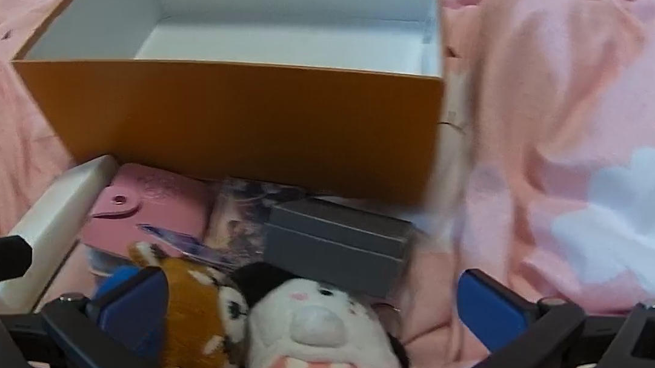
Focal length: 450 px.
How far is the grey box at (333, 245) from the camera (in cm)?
24.2
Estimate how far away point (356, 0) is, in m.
0.436
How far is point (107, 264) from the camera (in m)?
0.257
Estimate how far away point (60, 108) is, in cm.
30.5
